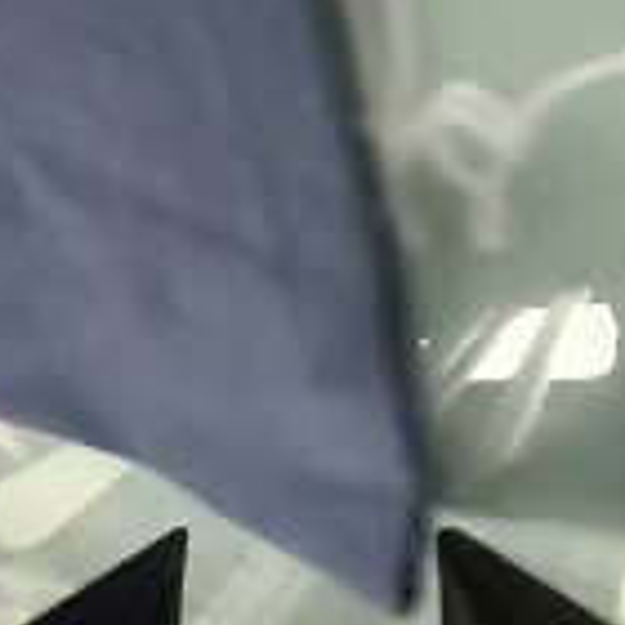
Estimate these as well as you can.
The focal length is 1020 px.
Give the depth of the surface at (x=497, y=497) relative to the camera. I need it in cm. Digits only. 17.1
Which is nearest the camera out of the surface at (x=493, y=515) and the surface at (x=408, y=145)? surface at (x=408, y=145)
How far is the surface at (x=564, y=243) from me, looking through this camera? I need it in cm. Digits only. 13.2
What is the depth value of the surface at (x=560, y=609)? I need it in cm. Digits only. 15.2
Tell me the distance between the camera and the surface at (x=466, y=24). I need it in cm. Digits only. 12.2
